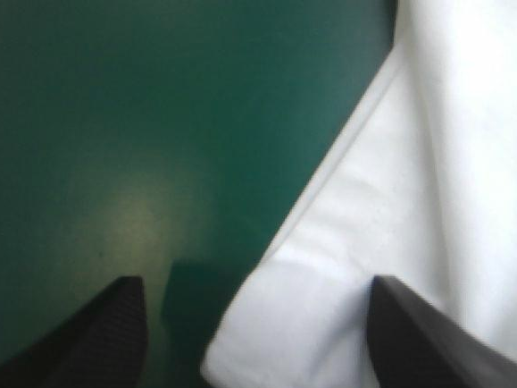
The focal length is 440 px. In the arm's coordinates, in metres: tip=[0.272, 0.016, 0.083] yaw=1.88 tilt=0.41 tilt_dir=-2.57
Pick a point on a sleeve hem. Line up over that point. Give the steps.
Sleeve hem: pixel (270, 358)
Going straight down, the gripper lands at: (265, 302)
Gap right in the picture ≈ 0.001 m
Gap up in the picture ≈ -0.015 m
Picture right, in the arm's axes = (cos(yaw), sin(yaw)) = (cos(1.88), sin(1.88)) = (-0.304, 0.953)
Picture up, in the arm's axes = (-sin(yaw), cos(yaw)) = (-0.953, -0.304)
Move = gap right × picture right + gap up × picture up = 0.001 × (-0.304, 0.953) + (-0.015) × (-0.953, -0.304) = (0.014, 0.006) m
Goal = tip + move = (0.272, 0.016) + (0.014, 0.006) = (0.286, 0.022) m
Distance to move = √(0.014² + 0.006²) = 0.015 m
Lined up before moving (within 0.02 m)? 0.015 < 0.02, so yes
